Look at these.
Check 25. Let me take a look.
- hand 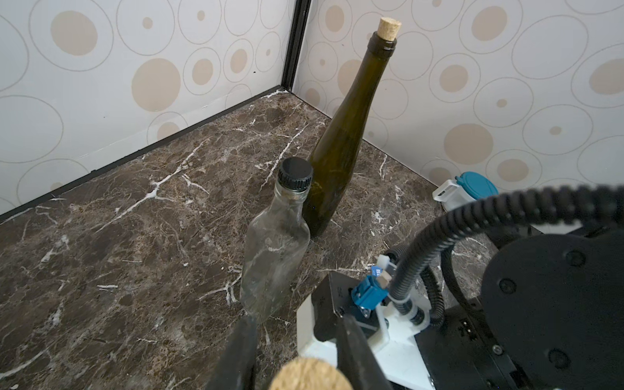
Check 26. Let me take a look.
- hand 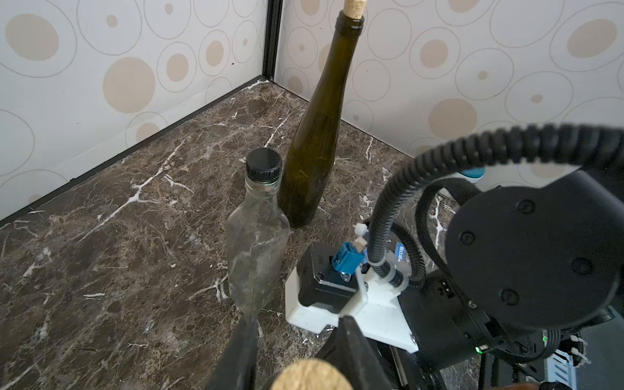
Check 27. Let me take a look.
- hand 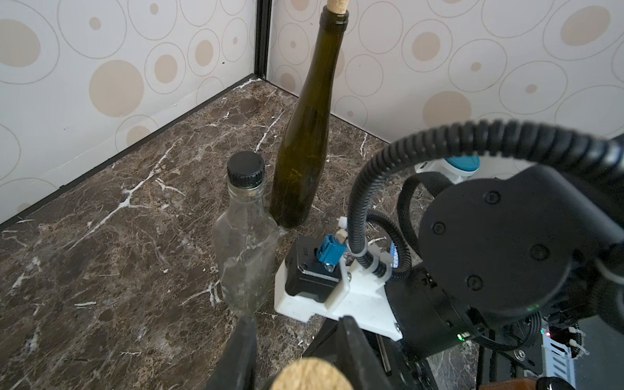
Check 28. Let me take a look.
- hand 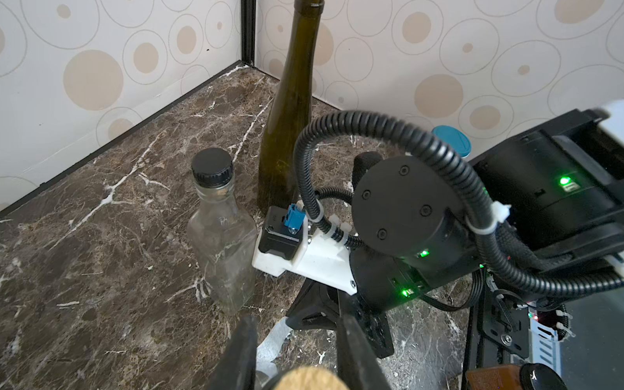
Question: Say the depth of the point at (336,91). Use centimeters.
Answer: Depth: 74.7 centimeters.

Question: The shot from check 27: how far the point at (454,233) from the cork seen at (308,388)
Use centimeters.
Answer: My estimate is 10.3 centimeters.

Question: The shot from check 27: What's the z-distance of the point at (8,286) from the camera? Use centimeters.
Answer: Around 33.8 centimeters.

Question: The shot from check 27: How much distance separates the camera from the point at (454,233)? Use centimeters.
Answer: I'd estimate 13.6 centimeters.

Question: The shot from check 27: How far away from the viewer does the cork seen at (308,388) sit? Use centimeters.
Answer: Roughly 6.6 centimeters.

